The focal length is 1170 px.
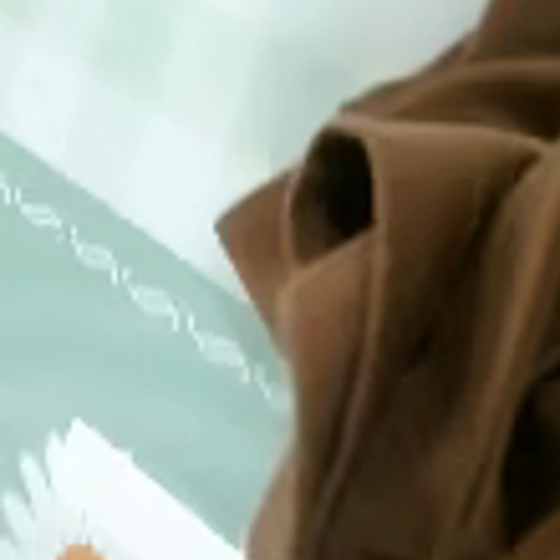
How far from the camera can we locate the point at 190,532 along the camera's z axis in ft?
1.240

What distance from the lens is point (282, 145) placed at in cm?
34.2

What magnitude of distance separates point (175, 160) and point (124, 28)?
50 millimetres

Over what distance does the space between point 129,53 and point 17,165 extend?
0.240 ft

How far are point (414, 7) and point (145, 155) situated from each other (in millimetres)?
113

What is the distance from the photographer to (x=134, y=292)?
1.281 ft

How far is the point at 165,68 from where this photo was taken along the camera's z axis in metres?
0.375

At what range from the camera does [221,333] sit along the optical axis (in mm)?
363

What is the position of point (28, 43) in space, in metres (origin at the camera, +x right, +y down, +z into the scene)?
(-0.090, -0.084, 0.424)

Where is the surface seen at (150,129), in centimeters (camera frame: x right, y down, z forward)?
(-4.2, -4.8, 38.2)

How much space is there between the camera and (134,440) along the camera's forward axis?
39.5 centimetres

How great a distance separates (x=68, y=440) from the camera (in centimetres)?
42.0

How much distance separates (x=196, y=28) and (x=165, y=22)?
0.046 feet

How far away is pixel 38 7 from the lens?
0.419 meters

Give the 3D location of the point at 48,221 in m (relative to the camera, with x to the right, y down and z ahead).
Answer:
(-0.083, -0.021, 0.421)

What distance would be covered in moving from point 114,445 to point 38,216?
0.292 ft

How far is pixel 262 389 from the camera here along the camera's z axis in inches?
13.86

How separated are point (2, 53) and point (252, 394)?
17.0 centimetres
